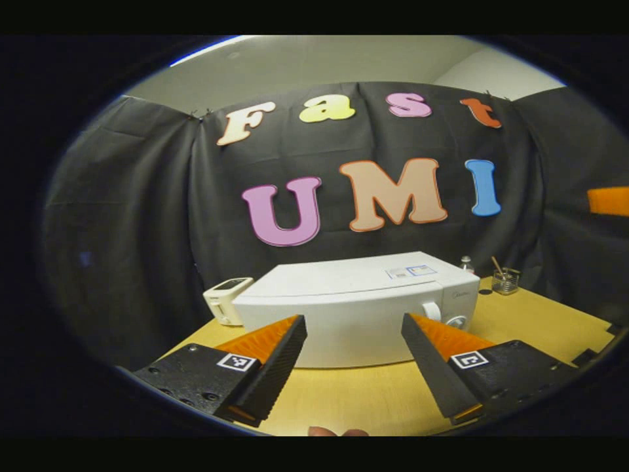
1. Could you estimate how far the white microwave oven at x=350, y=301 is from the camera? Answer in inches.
11.6 inches
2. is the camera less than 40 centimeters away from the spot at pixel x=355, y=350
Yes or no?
yes
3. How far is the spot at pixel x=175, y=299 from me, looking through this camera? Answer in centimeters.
70.6 centimeters
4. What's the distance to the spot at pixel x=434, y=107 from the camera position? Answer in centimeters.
64.3 centimeters
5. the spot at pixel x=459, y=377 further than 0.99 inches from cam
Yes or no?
yes
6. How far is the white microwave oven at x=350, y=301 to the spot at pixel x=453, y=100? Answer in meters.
1.083 meters
